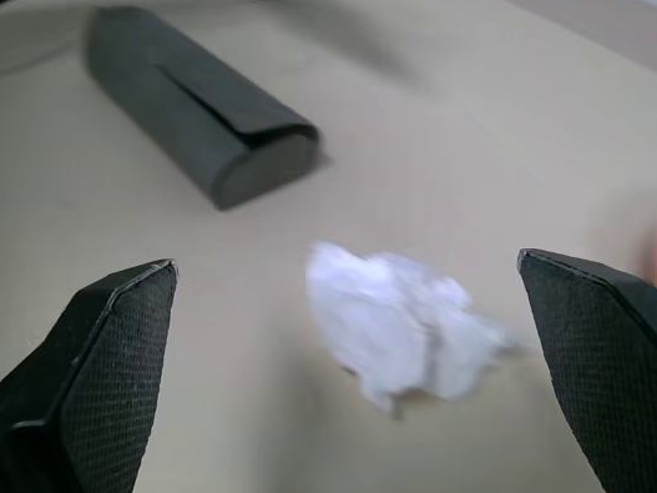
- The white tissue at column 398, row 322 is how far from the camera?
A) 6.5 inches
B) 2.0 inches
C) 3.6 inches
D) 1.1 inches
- A) 6.5 inches
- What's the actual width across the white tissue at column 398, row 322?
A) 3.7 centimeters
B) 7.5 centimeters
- B) 7.5 centimeters
